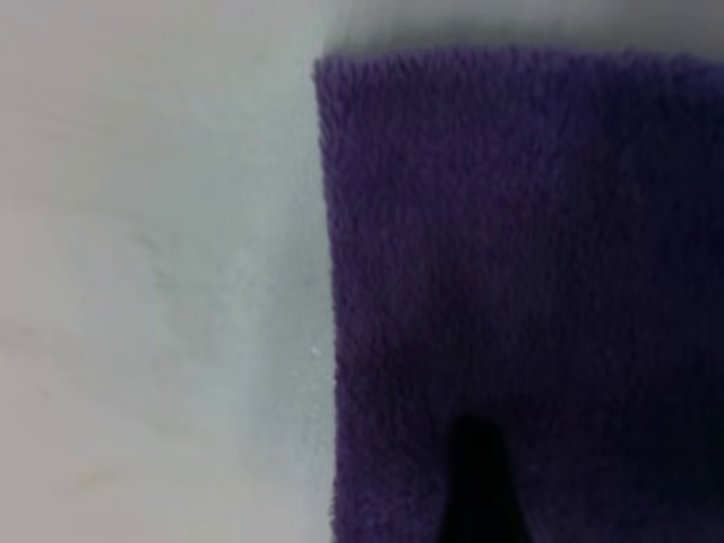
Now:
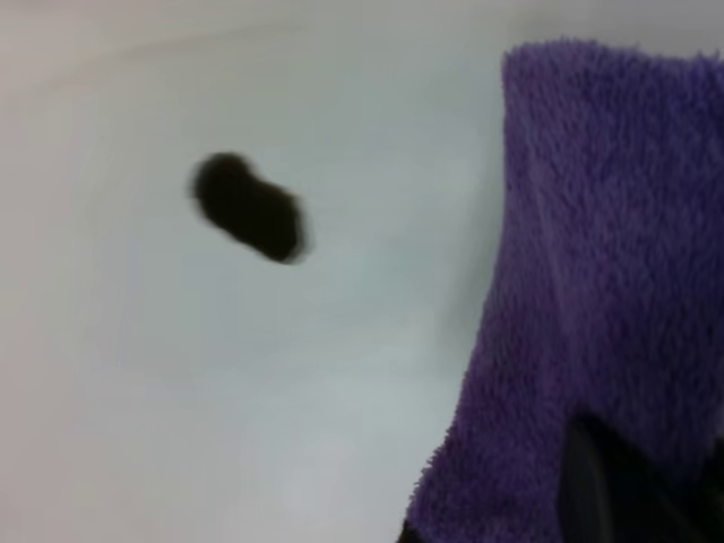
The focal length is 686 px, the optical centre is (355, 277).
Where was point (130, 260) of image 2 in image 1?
out of view
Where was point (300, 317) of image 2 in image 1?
out of view
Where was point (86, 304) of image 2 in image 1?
out of view
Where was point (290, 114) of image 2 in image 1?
out of view
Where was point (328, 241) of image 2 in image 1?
out of view
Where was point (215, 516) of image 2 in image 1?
out of view
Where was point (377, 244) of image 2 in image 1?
out of view
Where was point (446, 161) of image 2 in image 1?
out of view
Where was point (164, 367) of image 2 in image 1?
out of view
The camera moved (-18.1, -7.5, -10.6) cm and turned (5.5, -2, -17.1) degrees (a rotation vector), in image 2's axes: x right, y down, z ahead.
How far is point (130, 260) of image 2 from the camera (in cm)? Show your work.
In image 1: out of view, so can't triangulate
Depth by eye ≈ 26.0 cm
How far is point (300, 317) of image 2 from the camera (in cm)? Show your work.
In image 1: out of view, so can't triangulate
Depth by eye ≈ 25.3 cm
